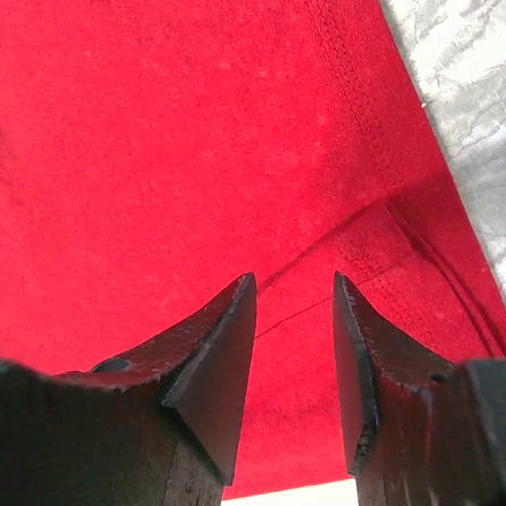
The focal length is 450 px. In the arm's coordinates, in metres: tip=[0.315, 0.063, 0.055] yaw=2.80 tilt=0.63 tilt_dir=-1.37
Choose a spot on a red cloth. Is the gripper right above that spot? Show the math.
Red cloth: pixel (161, 131)
Spot straight below the gripper: (333, 243)
Error right in the picture ≈ -0.079 m
Error up in the picture ≈ 0.043 m
Picture right, in the arm's axes = (cos(yaw), sin(yaw)) = (cos(2.80), sin(2.80)) = (-0.942, 0.335)
Picture up, in the arm's axes = (-sin(yaw), cos(yaw)) = (-0.335, -0.942)
Move = error right × picture right + error up × picture up = -0.079 × (-0.942, 0.335) + 0.043 × (-0.335, -0.942) = (0.060, -0.067) m
Goal = tip + move = (0.315, 0.063) + (0.060, -0.067) = (0.375, -0.004) m
Distance to move = √(0.060² + (-0.067)²) = 0.090 m
Lined up (within 0.02 m)? 0.090 ≥ 0.02, so no
